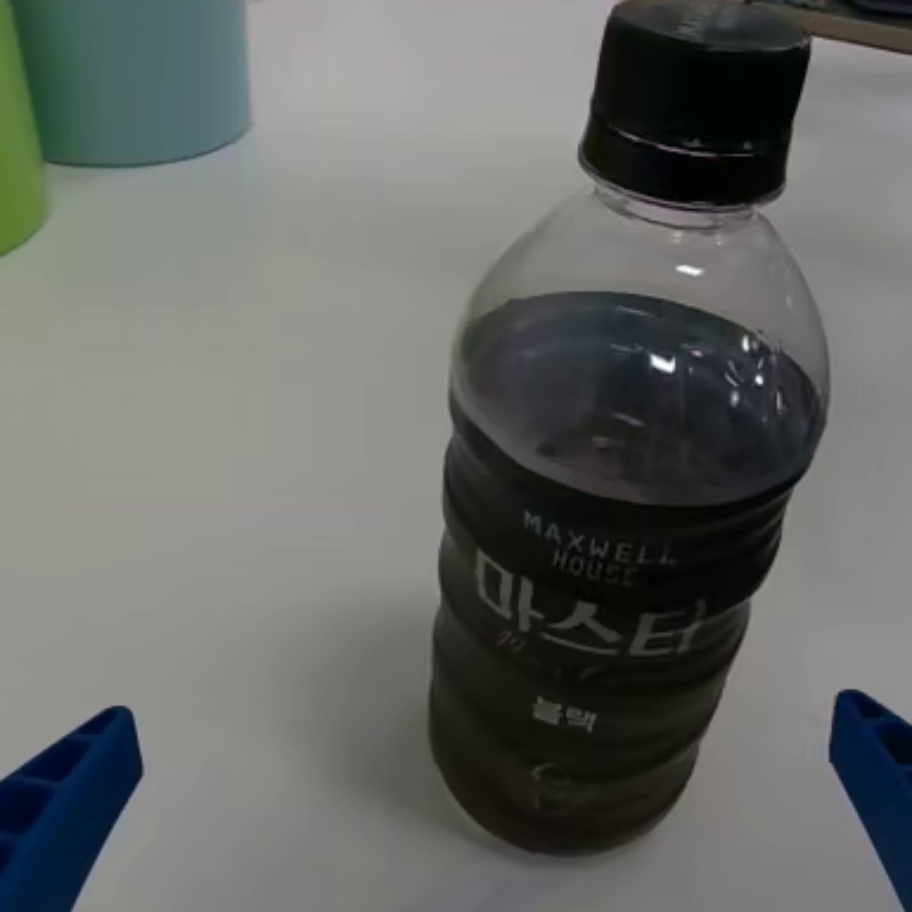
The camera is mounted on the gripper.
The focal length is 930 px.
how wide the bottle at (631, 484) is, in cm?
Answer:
6.4
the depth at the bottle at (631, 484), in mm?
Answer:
149
